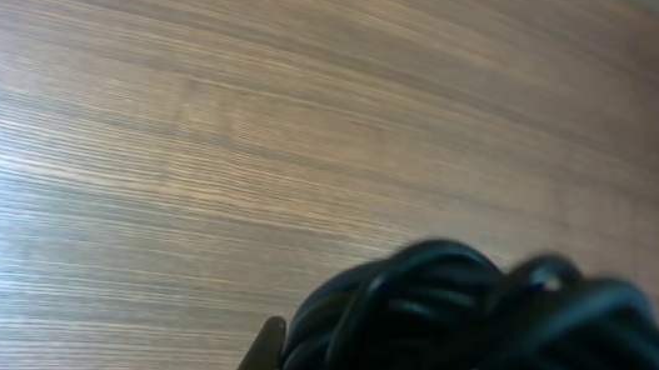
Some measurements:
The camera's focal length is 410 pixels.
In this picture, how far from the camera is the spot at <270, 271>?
295 mm

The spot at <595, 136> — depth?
471 mm

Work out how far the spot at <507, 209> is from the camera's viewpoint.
394 mm

